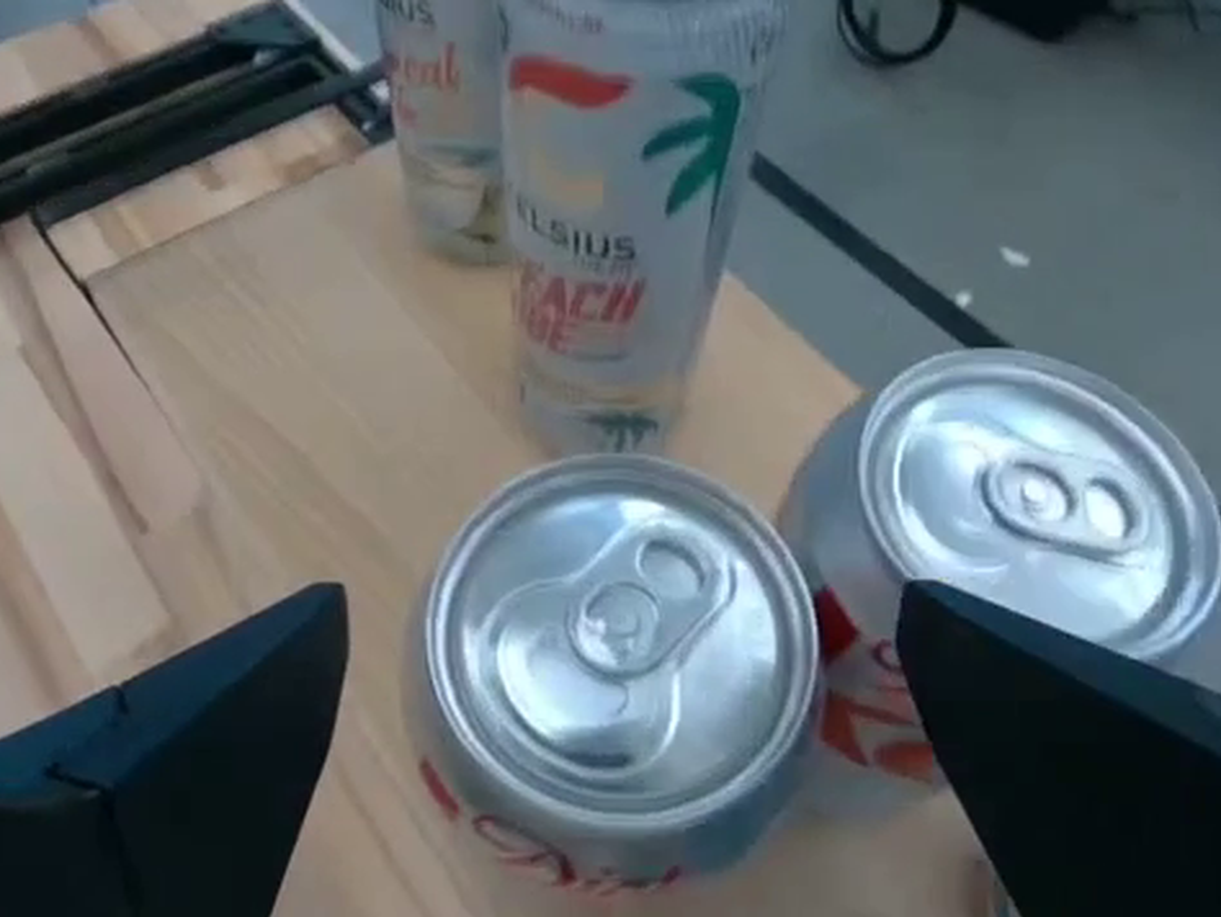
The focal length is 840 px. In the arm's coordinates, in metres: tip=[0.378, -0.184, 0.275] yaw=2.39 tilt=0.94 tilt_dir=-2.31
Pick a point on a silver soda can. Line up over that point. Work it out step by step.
Silver soda can: pixel (616, 686)
Going straight down, the gripper lands at: (630, 646)
Offset right in the image ≈ -0.002 m
Offset up in the image ≈ -0.006 m
Image right, in the arm's axes = (cos(yaw), sin(yaw)) = (cos(2.39), sin(2.39)) = (-0.731, 0.683)
Image up, in the arm's axes = (-sin(yaw), cos(yaw)) = (-0.683, -0.731)
Move = offset right × image right + offset up × image up = -0.002 × (-0.731, 0.683) + (-0.006) × (-0.683, -0.731) = (0.006, 0.003) m
New position = tip + move = (0.378, -0.184) + (0.006, 0.003) = (0.384, -0.181) m
Length of the move = √(0.006² + 0.003²) = 0.007 m
Already lined up (within 0.02 m)? 0.007 < 0.02, so yes
